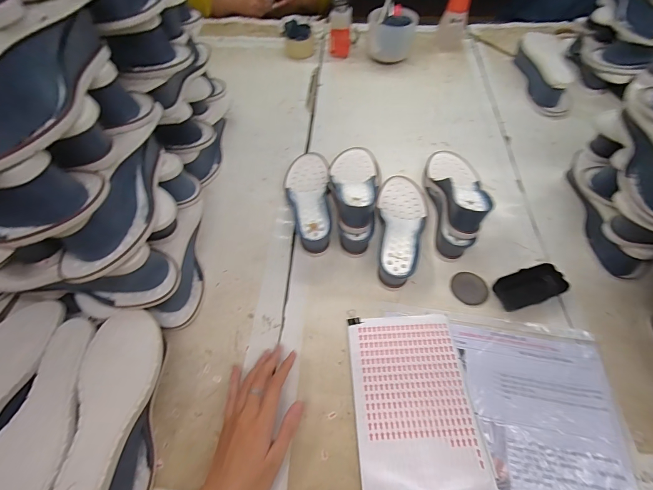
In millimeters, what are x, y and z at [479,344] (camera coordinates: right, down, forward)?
(222, 144, 440)

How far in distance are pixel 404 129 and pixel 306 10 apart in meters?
0.776

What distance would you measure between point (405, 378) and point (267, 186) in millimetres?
427

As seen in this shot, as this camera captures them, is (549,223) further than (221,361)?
Yes

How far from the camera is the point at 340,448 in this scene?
37.5 cm

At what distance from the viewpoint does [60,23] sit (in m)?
0.285

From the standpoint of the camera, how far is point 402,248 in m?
0.478

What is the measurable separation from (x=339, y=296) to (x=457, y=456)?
0.816 ft

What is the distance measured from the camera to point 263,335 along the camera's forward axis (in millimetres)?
455

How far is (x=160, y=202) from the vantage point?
1.333 feet

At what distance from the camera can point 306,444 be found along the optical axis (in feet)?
1.247

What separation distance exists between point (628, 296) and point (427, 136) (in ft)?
1.489

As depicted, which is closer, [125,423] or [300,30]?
[125,423]

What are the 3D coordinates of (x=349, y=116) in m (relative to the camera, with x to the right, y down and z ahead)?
(0.054, -0.301, 0.715)

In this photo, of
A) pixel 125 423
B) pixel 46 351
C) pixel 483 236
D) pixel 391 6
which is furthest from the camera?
pixel 391 6

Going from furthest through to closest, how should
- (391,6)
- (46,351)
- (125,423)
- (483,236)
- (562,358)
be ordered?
(391,6)
(483,236)
(562,358)
(46,351)
(125,423)

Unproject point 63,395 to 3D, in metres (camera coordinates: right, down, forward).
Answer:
(-0.308, 0.176, 0.356)

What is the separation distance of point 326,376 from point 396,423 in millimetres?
106

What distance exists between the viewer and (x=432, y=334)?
44.2 centimetres

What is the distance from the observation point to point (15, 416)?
348mm

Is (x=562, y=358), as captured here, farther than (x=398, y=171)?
No

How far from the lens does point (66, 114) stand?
0.288 metres

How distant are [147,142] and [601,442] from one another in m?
0.686
